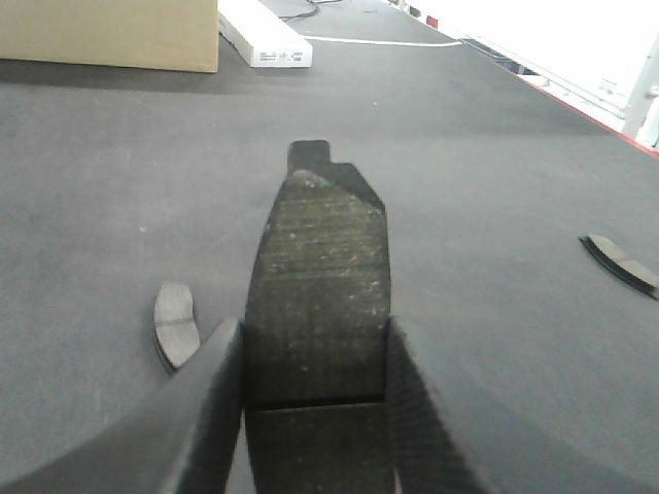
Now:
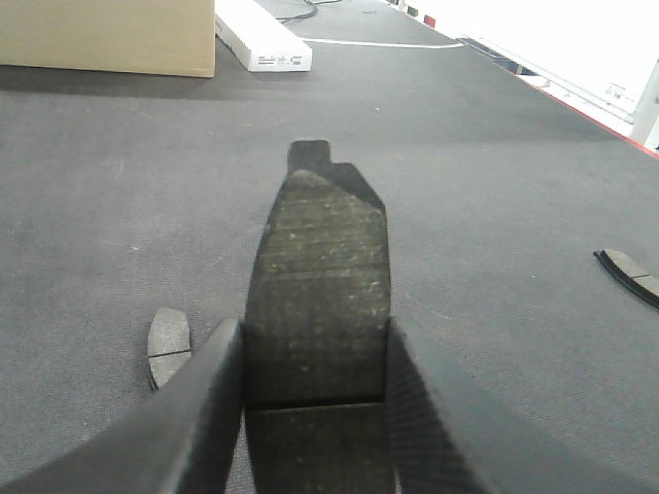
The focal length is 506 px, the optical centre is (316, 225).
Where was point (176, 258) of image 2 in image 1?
[181, 239]
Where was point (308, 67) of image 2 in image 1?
[309, 63]
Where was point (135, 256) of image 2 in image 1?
[142, 236]
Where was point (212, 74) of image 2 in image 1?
[215, 69]
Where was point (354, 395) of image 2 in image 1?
moved
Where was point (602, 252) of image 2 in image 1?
[587, 238]
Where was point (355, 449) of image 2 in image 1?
moved
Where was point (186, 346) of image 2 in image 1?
[190, 315]
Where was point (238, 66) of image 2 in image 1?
[240, 62]
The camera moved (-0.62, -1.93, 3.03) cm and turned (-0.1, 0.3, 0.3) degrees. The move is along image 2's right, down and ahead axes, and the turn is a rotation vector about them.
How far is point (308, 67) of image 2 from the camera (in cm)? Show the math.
Same point in image 1: (309, 63)
Lens distortion: small
Without the rotation = (309, 63) rotated by (0.1, -0.3, -0.3) degrees = (305, 62)
Parallax in y = 62 - 67 = -5 px, too small to triangulate
Depth ≈ 110.3 cm
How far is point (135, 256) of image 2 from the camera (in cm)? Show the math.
Same point in image 1: (142, 236)
Lens distortion: small
Without the rotation = (142, 236) rotated by (0.1, -0.3, -0.3) degrees = (139, 236)
Parallax in y = 236 - 256 = -20 px
Pixels from centre = 236 - 225 = 11 px
Depth = (focal length × move down - pixels from centre × move ahead) / parallax = (506 × (-1.93) - 11 × 3.03) / (-20) = (-976.58 - 33.33) / (-20) = -1009.91 / (-20) = 50.5 cm
